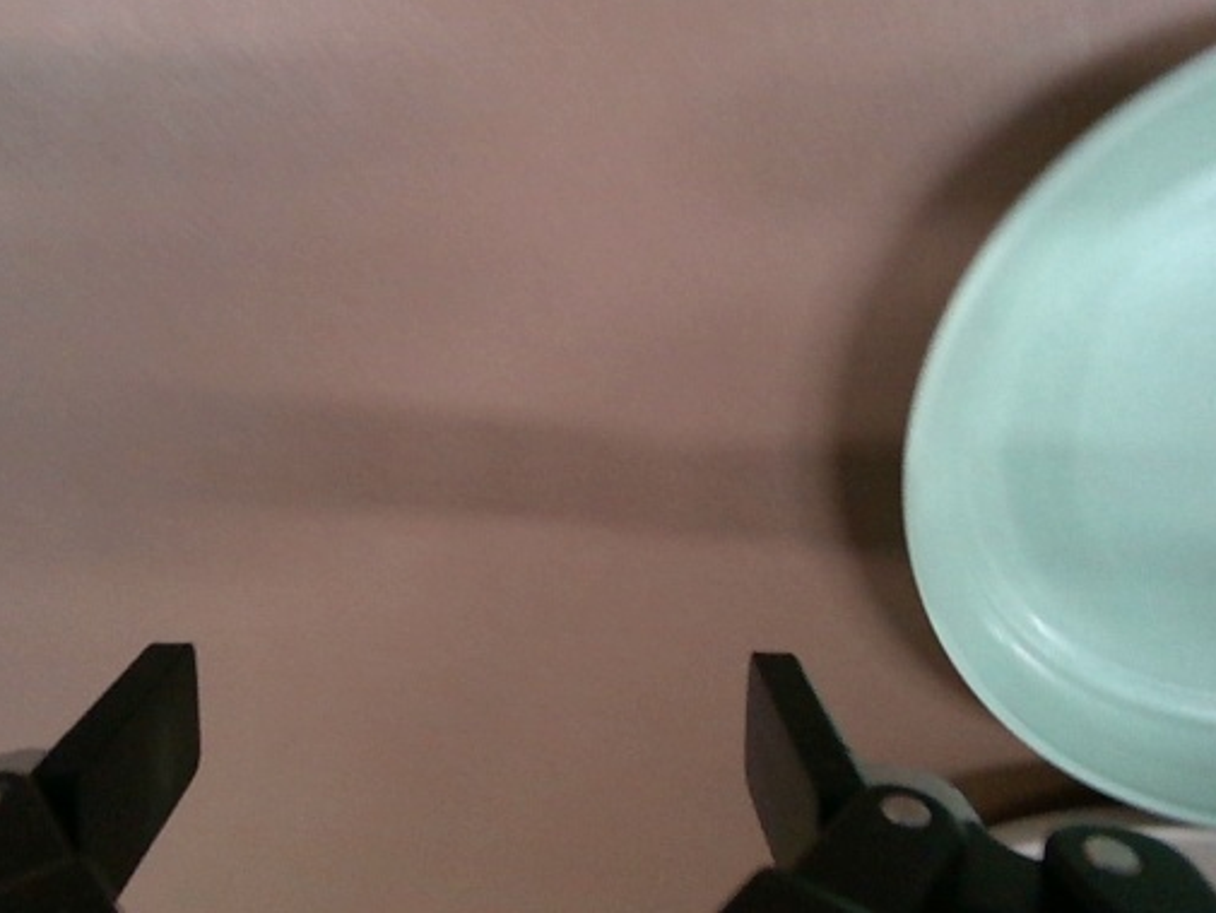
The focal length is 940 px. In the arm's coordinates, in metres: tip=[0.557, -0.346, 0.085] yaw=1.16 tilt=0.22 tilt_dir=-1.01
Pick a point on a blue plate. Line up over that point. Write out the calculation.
Blue plate: pixel (1099, 454)
Going straight down, the gripper lands at: (535, 486)
Gap right in the picture ≈ 0.137 m
Gap up in the picture ≈ 0.016 m
Picture right, in the arm's axes = (cos(yaw), sin(yaw)) = (cos(1.16), sin(1.16)) = (0.399, 0.917)
Picture up, in the arm's axes = (-sin(yaw), cos(yaw)) = (-0.917, 0.399)
Move = gap right · picture right + gap up · picture up = 0.137 · (0.399, 0.917) + 0.016 · (-0.917, 0.399) = (0.040, 0.132) m
New position = tip + move = (0.557, -0.346) + (0.040, 0.132) = (0.597, -0.214) m
Distance to move = √(0.040² + 0.132²) = 0.138 m
Lined up before the move (within 0.02 m)? 0.138 ≥ 0.02, so no
